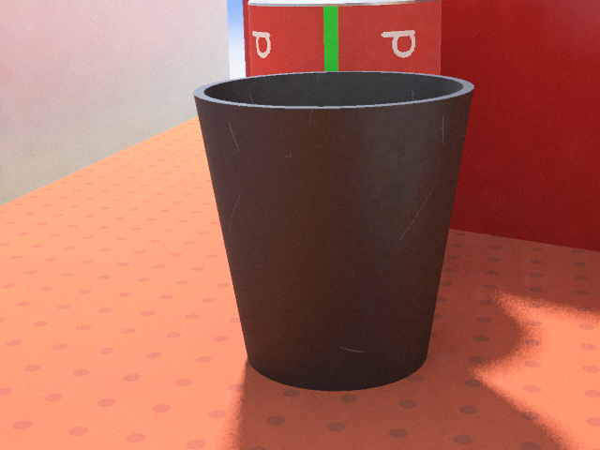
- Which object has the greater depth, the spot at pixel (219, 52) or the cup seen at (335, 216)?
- The spot at pixel (219, 52).
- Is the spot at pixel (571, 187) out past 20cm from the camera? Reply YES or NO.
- YES.
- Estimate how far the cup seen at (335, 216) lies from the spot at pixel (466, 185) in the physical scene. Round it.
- 18cm.
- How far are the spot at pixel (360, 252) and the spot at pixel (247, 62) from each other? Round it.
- 24cm.
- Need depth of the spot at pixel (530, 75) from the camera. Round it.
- 38cm.
